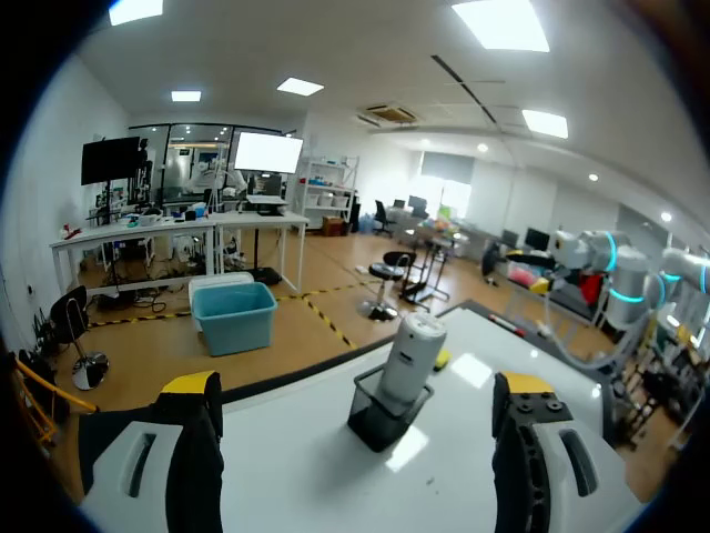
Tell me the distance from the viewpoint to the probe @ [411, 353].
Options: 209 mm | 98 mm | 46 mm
209 mm
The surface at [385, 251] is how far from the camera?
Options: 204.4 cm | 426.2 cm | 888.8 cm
426.2 cm
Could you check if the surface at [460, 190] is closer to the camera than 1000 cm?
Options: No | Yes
Yes
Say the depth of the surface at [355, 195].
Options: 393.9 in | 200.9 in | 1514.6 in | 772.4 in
200.9 in
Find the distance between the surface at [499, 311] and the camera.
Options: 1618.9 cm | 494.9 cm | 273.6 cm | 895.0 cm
273.6 cm
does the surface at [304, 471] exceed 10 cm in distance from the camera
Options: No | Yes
Yes
